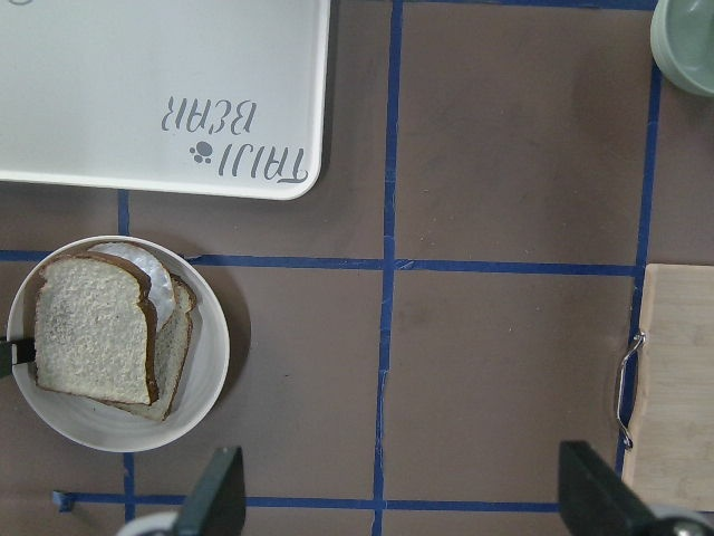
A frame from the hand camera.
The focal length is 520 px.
to get centred horizontally in the frame, the plate @ (x=100, y=427) needs to go right.
the way the bread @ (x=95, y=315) has to move sideways to be horizontally centred in the shot: right.
For the tray @ (x=164, y=95) versus the bread in the camera frame, the vertical direction is up.
the way the tray @ (x=164, y=95) has to move sideways to be horizontally centred in the shot: right.
Sliding the bread over to the plate @ (x=100, y=427) would move it in the image in this vertical direction: down.
